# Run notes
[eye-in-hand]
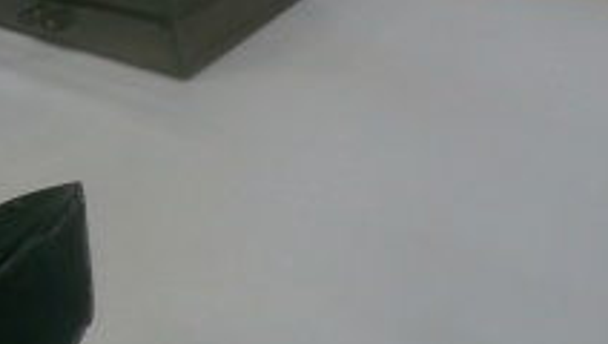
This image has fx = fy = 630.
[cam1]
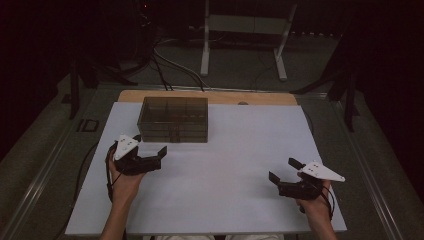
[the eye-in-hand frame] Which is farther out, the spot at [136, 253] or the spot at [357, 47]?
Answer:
spot at [357, 47]
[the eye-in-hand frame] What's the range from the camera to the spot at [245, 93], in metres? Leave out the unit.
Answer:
0.338
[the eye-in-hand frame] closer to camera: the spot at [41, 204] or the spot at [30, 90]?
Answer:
spot at [41, 204]
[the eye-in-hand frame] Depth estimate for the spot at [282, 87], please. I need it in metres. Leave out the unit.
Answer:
0.340
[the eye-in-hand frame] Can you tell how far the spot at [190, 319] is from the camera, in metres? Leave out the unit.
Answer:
0.221
